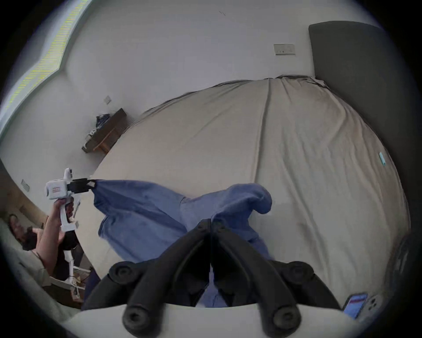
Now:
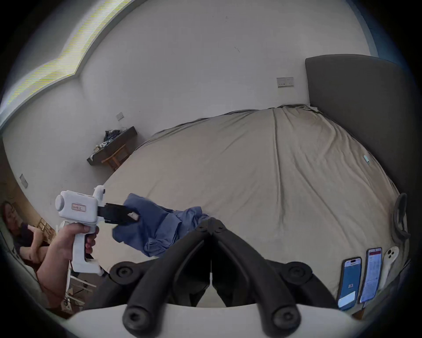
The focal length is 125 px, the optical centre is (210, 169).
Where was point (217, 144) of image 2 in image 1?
[195, 123]
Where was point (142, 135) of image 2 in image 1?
[131, 115]
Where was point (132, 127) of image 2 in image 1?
[121, 109]
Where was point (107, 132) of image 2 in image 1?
[98, 117]
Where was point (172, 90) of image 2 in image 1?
[155, 66]
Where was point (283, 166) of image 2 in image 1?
[267, 157]
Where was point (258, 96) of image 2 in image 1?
[252, 65]
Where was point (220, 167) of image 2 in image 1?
[189, 154]
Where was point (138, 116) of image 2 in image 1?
[125, 97]
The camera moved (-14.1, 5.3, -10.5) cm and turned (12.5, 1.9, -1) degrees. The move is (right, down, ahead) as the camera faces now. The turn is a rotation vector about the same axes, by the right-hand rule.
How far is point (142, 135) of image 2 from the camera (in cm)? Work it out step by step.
Match in image 1: (131, 115)
Lens distortion: too large to triangulate
Depth by eye ≈ 165.9 cm
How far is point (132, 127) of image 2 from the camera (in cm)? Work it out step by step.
Match in image 1: (121, 109)
Lens distortion: too large to triangulate
Depth by eye ≈ 157.7 cm
